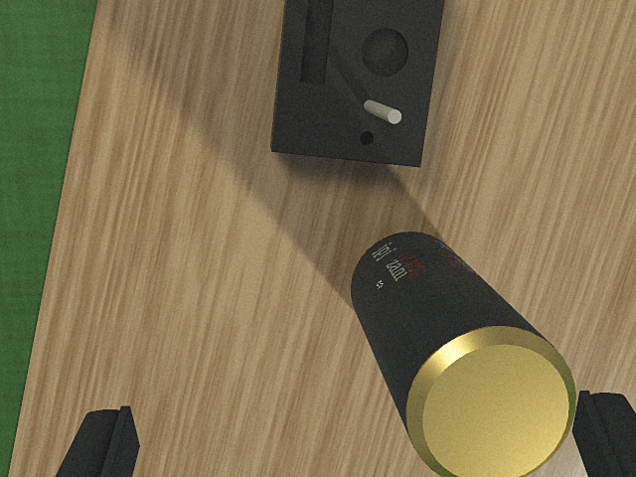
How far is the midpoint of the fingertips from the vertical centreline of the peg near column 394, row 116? 5.2 centimeters
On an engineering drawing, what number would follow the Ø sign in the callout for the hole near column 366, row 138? 0.6 centimeters
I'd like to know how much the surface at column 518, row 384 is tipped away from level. 0 deg
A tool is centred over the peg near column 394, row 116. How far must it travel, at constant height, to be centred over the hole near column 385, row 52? 2.2 centimeters
